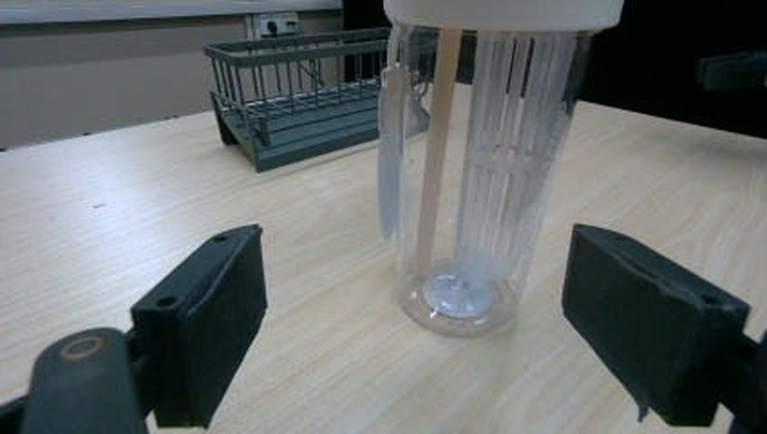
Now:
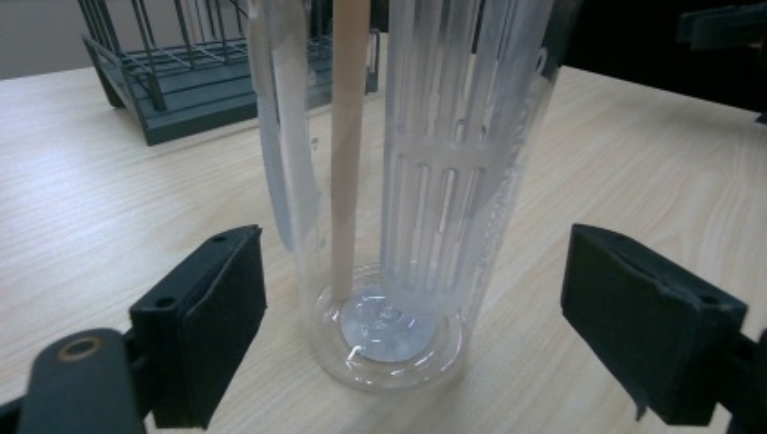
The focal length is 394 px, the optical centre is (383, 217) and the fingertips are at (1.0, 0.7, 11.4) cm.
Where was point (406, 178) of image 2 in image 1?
[479, 181]
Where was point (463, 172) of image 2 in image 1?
[516, 176]
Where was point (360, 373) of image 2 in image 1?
[441, 323]
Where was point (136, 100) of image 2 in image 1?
[253, 138]
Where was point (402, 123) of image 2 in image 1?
[479, 145]
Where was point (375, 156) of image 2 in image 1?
[452, 175]
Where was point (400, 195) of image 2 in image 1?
[477, 192]
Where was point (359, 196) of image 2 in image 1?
[440, 202]
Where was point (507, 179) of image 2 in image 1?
[542, 186]
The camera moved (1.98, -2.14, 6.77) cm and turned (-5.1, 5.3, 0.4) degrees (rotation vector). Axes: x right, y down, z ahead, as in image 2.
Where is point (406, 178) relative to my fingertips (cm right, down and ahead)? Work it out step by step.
In image 1: (479, 181)
Lens distortion: small
With the camera's turn undone = (479, 181) rotated by (5.1, -5.3, -0.4) degrees = (442, 146)
Shift in x = 442 - 406 = 36 px
Pixels from centre = 442 - 383 = 59 px
Depth = (focal length * move right - pixels from centre * move ahead) / shift = (394 * 1.98 - 59 * 6.77) / 36 = (780.12 - 399.43) / 36 = 380.69 / 36 = 10.6 cm
Right of the camera = (x - centre x) * depth / focal length = (406 - 383) * 10.6 / 394 = 0.6 cm
Down from the camera = (y - centre y) * depth / focal length = (178 - 217) * 10.6 / 394 = -1.0 cm
Offset = (right, down, depth) - fingertips = (0.6, -1.0, 10.6) - (1.0, 0.7, 11.4) = (-0.4, -1.7, -0.8) cm
If I closed now, would that point be between the fingertips? no
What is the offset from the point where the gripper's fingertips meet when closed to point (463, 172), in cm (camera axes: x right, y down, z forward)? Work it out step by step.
In image 1: (516, 176)
Lens distortion: small
With the camera's turn undone = (516, 176) rotated by (5.1, -5.3, -0.4) degrees = (478, 141)
Shift in y = 141 - 172 = -31 px
Pixels from centre = 141 - 217 = -76 px
Depth = (focal length * move down - pixels from centre * move ahead) / shift = (394 * (-2.14) - (-76) * 6.77) / (-31) = (-843.16 - (-514.52)) / (-31) = -328.64 / (-31) = 10.6 cm
Right of the camera = (x - centre x) * depth / focal length = (463 - 383) * 10.6 / 394 = 2.2 cm
Down from the camera = (y - centre y) * depth / focal length = (172 - 217) * 10.6 / 394 = -1.2 cm
Offset = (right, down, depth) - fingertips = (2.2, -1.2, 10.6) - (1.0, 0.7, 11.4) = (1.2, -1.9, -0.8) cm
If I closed now, would that point be between the fingertips? no
